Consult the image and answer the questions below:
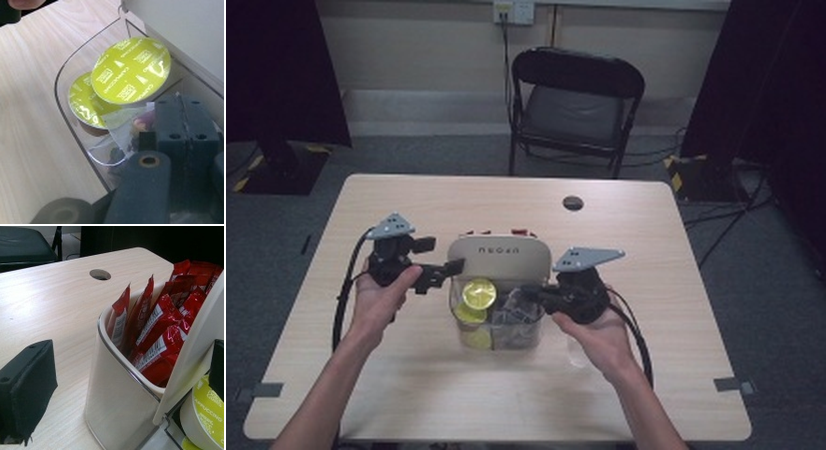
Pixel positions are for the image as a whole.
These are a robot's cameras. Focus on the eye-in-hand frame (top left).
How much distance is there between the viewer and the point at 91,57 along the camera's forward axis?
205 millimetres

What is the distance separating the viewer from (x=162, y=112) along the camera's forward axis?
0.333 feet

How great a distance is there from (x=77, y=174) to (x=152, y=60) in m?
0.149

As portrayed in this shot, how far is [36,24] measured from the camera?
1.515 feet

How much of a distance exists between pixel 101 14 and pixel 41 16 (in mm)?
106

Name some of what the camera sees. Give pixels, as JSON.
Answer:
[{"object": "clear sachet", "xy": [123, 134]}]

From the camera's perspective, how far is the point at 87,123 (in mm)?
183

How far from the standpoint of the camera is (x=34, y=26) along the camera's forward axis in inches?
18.09

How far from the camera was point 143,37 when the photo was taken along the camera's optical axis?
0.182 m

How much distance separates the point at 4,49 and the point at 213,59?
14.92 inches

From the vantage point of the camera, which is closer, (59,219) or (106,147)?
(59,219)

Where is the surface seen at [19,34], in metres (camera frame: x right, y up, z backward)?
(-0.146, 0.125, -0.455)

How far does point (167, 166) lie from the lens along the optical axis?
0.232ft

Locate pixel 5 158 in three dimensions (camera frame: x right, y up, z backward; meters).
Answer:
(-0.109, -0.048, -0.305)

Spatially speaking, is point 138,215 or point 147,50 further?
point 147,50

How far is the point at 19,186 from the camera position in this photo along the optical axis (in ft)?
0.920

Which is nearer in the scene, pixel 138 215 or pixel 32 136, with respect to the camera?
pixel 138 215

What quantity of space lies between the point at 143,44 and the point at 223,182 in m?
0.130
